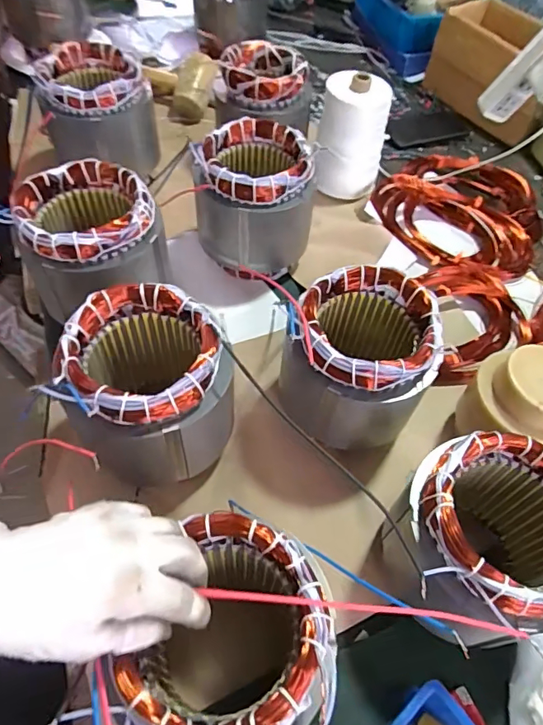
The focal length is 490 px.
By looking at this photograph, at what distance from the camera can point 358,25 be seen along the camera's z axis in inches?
50.63

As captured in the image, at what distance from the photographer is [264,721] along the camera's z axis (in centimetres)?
26.9

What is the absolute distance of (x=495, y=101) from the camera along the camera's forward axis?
2.522ft

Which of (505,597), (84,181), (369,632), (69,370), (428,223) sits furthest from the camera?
(428,223)

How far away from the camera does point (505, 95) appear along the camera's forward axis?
0.76 metres

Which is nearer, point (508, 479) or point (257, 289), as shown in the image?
point (508, 479)

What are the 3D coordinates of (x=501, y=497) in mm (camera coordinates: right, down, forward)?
(219, 129, 449)

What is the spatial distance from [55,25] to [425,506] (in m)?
1.13

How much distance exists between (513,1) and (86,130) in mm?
961

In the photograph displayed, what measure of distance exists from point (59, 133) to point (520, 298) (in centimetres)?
81.9

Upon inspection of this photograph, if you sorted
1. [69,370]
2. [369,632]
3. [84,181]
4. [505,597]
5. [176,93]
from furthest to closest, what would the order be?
1. [176,93]
2. [84,181]
3. [369,632]
4. [69,370]
5. [505,597]

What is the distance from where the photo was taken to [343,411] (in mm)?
458

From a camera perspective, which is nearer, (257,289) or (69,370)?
(69,370)

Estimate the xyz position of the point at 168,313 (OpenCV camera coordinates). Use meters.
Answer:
(-0.099, -0.047, 0.480)

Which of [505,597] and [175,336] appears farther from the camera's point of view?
[175,336]

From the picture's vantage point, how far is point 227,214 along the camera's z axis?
2.006 ft

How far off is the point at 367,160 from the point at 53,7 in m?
0.69

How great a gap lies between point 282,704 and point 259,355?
1.366ft

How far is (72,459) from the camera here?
54.7 cm

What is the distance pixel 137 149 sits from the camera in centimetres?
91.4

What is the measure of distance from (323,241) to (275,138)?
0.557 ft

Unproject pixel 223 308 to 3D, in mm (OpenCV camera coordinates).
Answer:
(-65, -73, 678)

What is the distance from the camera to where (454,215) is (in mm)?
830
